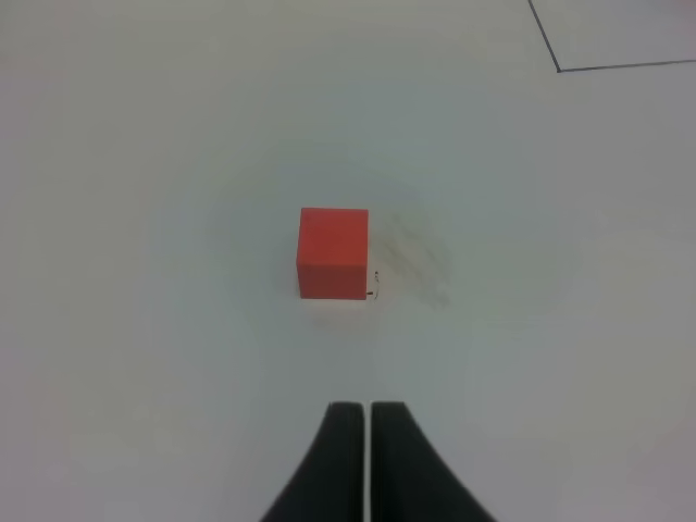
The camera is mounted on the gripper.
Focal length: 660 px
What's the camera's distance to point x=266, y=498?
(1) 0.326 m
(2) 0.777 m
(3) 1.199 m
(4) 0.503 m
(1) 0.326 m

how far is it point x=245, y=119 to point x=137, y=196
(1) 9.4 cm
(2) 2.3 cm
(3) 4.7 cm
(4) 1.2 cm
(1) 9.4 cm

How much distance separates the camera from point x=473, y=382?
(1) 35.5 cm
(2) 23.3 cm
(1) 35.5 cm

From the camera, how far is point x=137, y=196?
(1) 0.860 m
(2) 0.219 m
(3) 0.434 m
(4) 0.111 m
(3) 0.434 m

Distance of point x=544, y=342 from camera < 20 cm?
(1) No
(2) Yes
(1) No

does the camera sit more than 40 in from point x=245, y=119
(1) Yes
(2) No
(2) No

